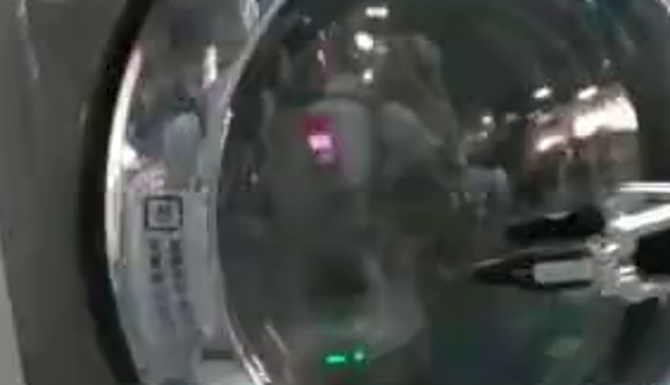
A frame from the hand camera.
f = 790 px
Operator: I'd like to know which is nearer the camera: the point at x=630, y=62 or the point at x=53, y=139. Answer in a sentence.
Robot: Comparing how far the point at x=630, y=62 and the point at x=53, y=139 are from the camera, the nearer is the point at x=53, y=139.
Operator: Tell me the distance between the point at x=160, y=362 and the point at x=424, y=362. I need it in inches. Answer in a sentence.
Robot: From the point at x=160, y=362 to the point at x=424, y=362 it is 8.9 in.
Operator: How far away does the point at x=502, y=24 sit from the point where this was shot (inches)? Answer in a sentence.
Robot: Relative to the camera, the point at x=502, y=24 sits at a depth of 25.6 in.
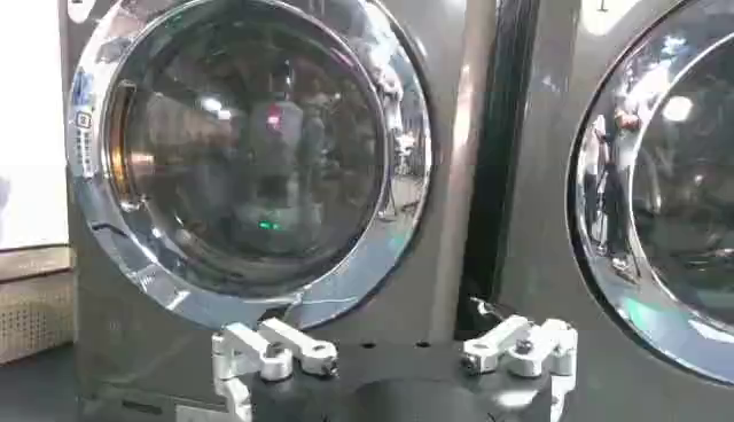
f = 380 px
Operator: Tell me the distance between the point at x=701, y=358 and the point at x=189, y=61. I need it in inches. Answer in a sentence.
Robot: From the point at x=701, y=358 to the point at x=189, y=61 it is 35.5 in.
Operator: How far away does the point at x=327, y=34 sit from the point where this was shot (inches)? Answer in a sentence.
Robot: Relative to the camera, the point at x=327, y=34 sits at a depth of 21.4 in.
